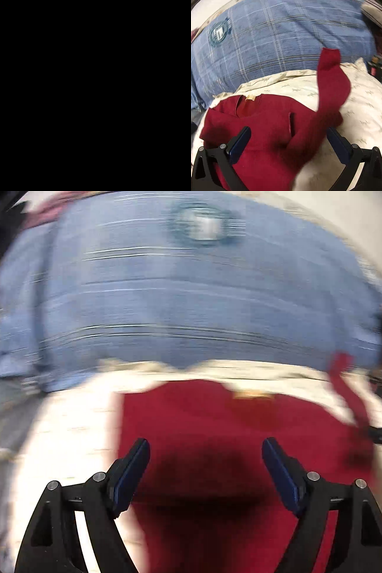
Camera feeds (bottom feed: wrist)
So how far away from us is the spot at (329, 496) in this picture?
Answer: 5.0cm.
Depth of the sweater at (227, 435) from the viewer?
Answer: 24.7cm.
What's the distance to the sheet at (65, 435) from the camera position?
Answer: 22.9cm.
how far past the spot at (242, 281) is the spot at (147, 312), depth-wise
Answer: 4.8cm.
